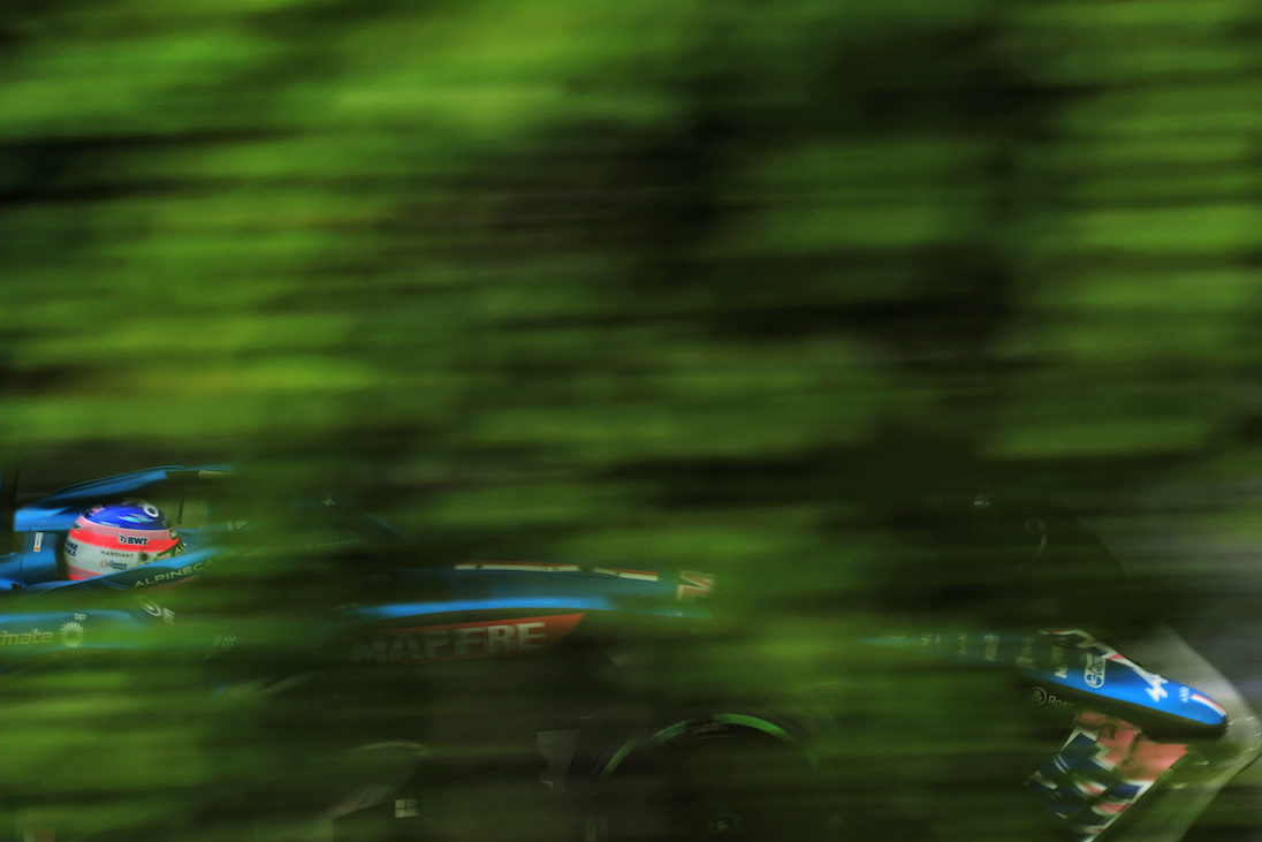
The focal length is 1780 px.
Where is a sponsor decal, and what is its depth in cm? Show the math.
Pixel: (466, 639)
Edge pixels: (351, 651), (578, 621)
Size in the image = √((578 - 351)² + (651 - 621)²) = 229 px
True size ≈ 63.0 cm
Distance = focal length · true size / size in the image = 1780 · 63.0 / 229 = 489.7 cm
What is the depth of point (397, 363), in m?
4.48
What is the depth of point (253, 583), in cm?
464.9
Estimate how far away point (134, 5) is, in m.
4.38
